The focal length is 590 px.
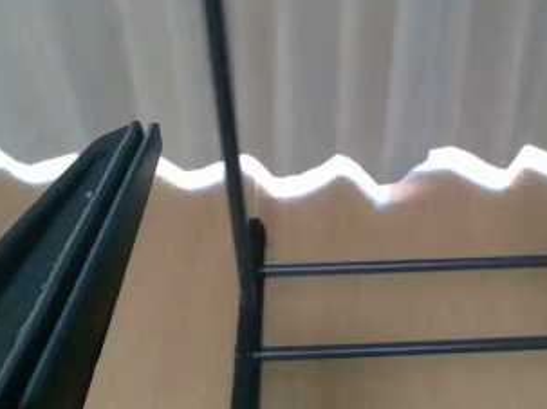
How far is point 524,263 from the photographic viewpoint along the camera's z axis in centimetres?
100.4

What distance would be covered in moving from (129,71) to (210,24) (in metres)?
0.57

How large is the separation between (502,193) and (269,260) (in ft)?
1.60

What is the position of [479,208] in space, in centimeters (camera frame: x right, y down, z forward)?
(40.0, 0.6, 113.7)

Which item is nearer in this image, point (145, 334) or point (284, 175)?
point (145, 334)

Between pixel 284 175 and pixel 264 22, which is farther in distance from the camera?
pixel 284 175

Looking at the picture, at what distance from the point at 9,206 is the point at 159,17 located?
49.6 centimetres

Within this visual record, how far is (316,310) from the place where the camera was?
982mm

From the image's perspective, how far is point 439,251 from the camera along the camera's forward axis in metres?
1.06

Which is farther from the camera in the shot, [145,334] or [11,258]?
[145,334]

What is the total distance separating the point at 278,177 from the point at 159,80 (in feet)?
1.00

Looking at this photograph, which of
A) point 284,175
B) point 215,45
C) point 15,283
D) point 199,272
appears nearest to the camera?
point 15,283

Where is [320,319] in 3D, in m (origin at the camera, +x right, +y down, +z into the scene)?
(0.074, 0.184, 0.970)

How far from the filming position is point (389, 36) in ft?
3.23

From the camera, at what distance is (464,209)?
113.5 cm

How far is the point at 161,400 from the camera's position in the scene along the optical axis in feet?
2.92

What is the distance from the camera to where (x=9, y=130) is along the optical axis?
1.20 meters

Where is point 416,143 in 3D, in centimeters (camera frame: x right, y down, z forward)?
(27.9, -12.3, 115.1)

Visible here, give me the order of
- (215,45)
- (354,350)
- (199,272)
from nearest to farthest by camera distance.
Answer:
(215,45) → (354,350) → (199,272)

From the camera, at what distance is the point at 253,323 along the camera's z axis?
939 millimetres

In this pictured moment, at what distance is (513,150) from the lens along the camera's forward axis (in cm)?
117.9

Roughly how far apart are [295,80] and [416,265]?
1.308ft

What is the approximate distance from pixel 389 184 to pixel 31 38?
2.332 ft
